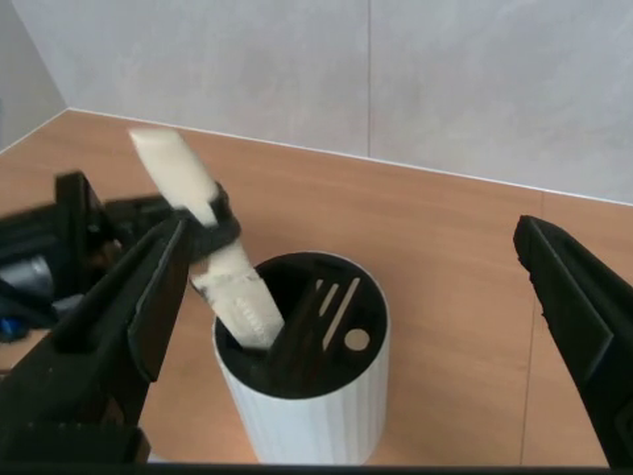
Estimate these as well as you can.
<question>Please report the distance between the lens and the knife located at column 228, row 285. Give it in m. A rough figure will do.</question>
<answer>Approx. 0.30 m</answer>
<question>What distance separates the point at column 269, row 224 from the camera, in m? A rough figure will do.</question>
<answer>Approx. 0.75 m</answer>
<question>Answer this for the image: the holder located at column 300, row 388 closer to the camera than the point at column 124, row 119?</question>
<answer>Yes</answer>
<question>Need depth of the point at column 426, row 19 from the camera. Give it in m. A rough figure will do.</question>
<answer>Approx. 0.59 m</answer>
<question>Depth estimate for the point at column 446, row 395, please. Give it in m. A rough figure will do.</question>
<answer>Approx. 0.50 m</answer>
<question>What is the true 3D distance from the knife located at column 228, row 285 to the point at column 123, row 42, in m? A rough figure will do.</question>
<answer>Approx. 0.75 m</answer>
<question>Which has the larger distance to the camera, the point at column 123, row 42 or the point at column 482, row 34?</question>
<answer>The point at column 123, row 42</answer>
<question>How much is the distance from the holder located at column 300, row 388 to the point at column 446, row 395, in m? A rough figure will do.</question>
<answer>Approx. 0.25 m</answer>
